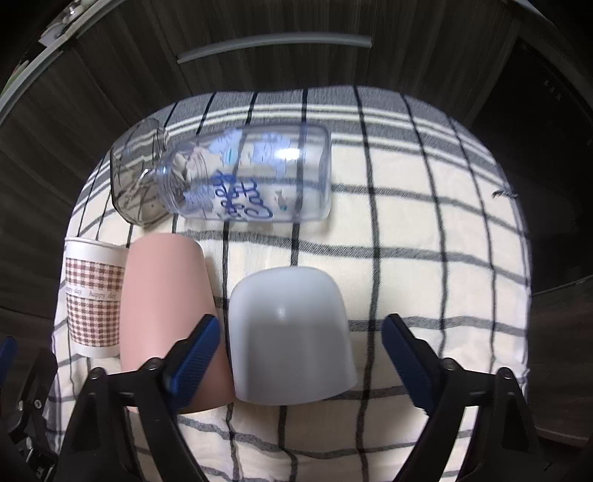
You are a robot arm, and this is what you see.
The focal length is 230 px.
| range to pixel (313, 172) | 11.9 cm |
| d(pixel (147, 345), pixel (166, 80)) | 85.3 cm |
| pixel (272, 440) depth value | 12.7 cm |
